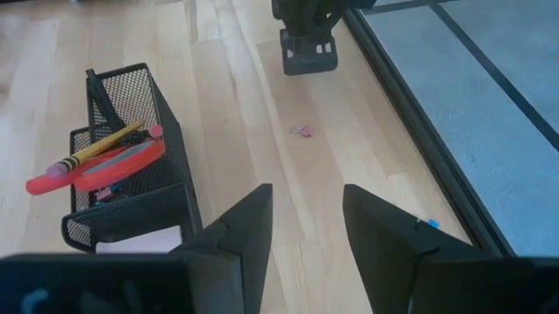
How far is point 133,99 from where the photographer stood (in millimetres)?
267

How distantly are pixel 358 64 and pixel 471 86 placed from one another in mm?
1460

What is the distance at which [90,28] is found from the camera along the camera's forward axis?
0.428m

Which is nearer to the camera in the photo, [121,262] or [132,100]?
[121,262]

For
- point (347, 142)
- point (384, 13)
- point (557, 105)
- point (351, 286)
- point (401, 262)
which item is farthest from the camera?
point (384, 13)

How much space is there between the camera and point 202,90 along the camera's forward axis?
37.1cm

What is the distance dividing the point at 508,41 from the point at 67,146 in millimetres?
2218

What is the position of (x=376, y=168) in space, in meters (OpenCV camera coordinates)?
(0.111, 0.016, 0.318)

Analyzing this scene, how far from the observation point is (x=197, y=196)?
300mm

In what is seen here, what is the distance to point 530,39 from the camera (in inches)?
66.34

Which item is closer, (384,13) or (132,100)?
(132,100)

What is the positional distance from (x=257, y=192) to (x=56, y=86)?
0.407 m

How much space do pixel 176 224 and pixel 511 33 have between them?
7.344 feet

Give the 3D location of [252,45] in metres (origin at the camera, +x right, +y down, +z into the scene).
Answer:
(-0.038, -0.160, 0.413)

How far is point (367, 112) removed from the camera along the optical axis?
1.168 ft

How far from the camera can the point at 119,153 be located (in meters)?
0.184

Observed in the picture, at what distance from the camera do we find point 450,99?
1461 mm
